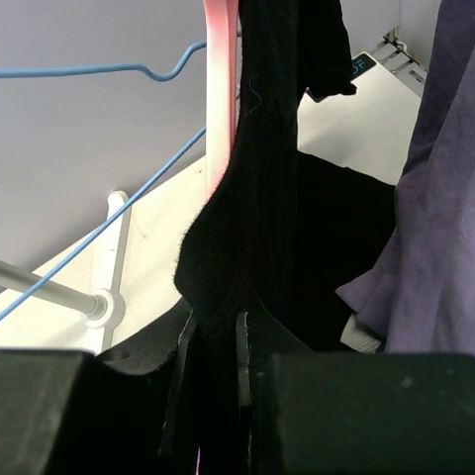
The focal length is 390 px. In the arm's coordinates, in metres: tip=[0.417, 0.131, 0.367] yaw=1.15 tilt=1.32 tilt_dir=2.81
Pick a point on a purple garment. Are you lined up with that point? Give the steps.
Purple garment: pixel (461, 281)
Where the gripper would land if it went straight down: (332, 371)
Gap right in the picture: about 0.096 m
Gap up in the picture: about 0.013 m
Picture right, in the arm's axes = (cos(yaw), sin(yaw)) = (cos(1.15), sin(1.15)) = (0.408, 0.913)
Picture up, in the arm's axes = (-sin(yaw), cos(yaw)) = (-0.913, 0.408)
Move = gap right * picture right + gap up * picture up = 0.096 * (0.408, 0.913) + 0.013 * (-0.913, 0.408) = (0.027, 0.093) m
New position = tip + move = (0.417, 0.131) + (0.027, 0.093) = (0.444, 0.224) m
Length of the move = sqrt(0.027^2 + 0.093^2) = 0.097 m
Lined up (within 0.02 m)? 0.097 >= 0.02, so no
